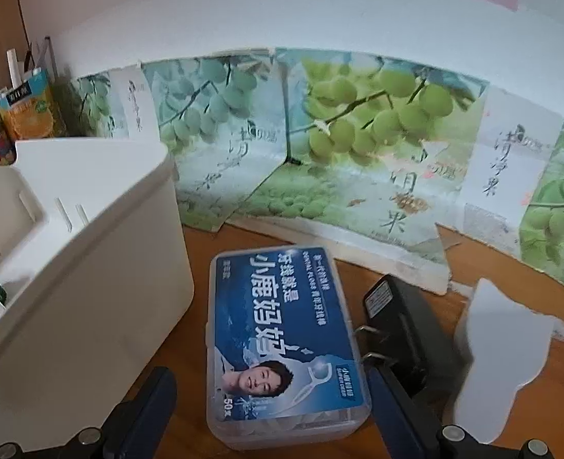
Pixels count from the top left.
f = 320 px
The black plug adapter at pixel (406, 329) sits 11.5 centimeters from the camera.
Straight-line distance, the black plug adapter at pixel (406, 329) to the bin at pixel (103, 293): 11.5 centimeters.
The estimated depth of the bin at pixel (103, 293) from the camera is 9.8 centimeters.
